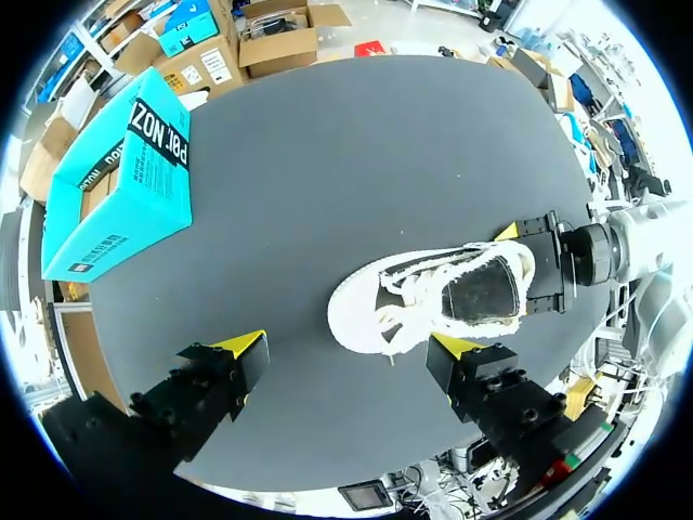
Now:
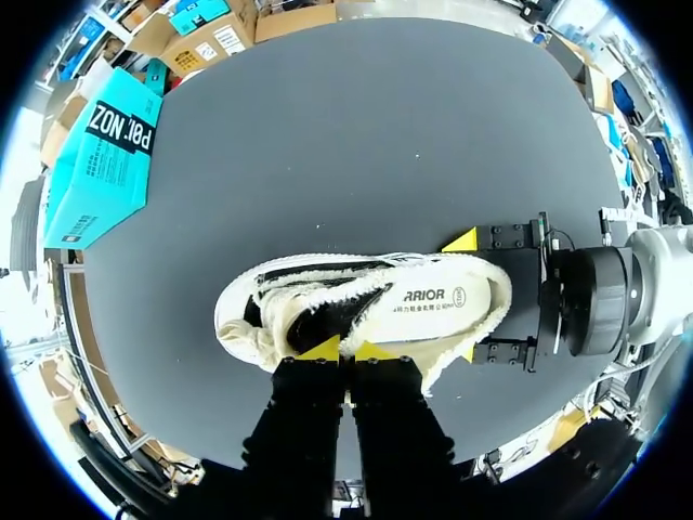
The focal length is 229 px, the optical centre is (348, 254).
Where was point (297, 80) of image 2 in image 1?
[351, 109]
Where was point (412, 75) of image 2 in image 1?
[439, 110]
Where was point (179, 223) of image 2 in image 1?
[249, 240]
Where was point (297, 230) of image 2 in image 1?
[385, 236]
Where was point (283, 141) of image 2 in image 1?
[356, 163]
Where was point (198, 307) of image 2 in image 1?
[285, 321]
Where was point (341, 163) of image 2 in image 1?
[408, 182]
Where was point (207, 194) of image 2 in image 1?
[283, 209]
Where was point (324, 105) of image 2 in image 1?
[383, 134]
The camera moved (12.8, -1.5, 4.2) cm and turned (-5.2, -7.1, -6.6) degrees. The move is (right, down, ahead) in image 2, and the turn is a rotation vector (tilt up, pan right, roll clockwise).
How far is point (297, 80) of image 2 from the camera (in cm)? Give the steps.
In image 1: (351, 109)
Lens distortion: too large to triangulate
Depth by eye: about 22.1 cm
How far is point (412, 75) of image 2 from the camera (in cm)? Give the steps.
In image 1: (439, 110)
Lens distortion: too large to triangulate
Depth by eye: about 20.9 cm
